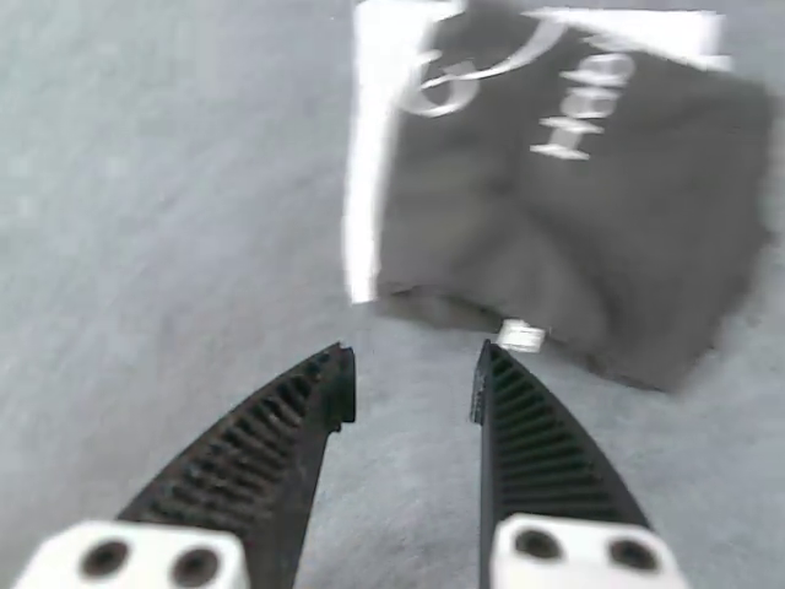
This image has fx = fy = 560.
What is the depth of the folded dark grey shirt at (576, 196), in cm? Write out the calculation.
Real span ≈ 17.4 cm
Edges: (396, 144), (759, 250)
Span in pixels = √((759 - 396)² + (250 - 144)²) = 378 px
Distance from the camera = focal length × real span / span in pixels = 560 × 17.4 / 378 = 25.8 cm
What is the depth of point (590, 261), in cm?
25.2
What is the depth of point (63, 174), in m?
0.275
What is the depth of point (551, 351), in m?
0.287
